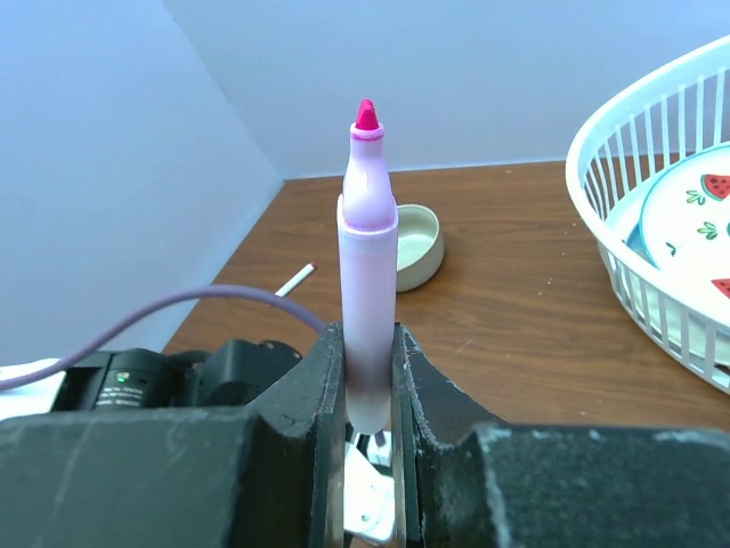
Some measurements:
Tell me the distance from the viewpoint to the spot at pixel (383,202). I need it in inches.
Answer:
3.9 inches
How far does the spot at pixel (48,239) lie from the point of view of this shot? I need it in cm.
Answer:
71.1 centimeters
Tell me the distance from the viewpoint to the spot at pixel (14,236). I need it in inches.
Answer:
26.6 inches
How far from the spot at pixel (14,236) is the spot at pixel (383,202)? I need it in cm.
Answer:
79.7 centimeters
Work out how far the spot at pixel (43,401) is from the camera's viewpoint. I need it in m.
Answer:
0.283 meters
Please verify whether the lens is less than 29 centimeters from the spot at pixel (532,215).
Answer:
no
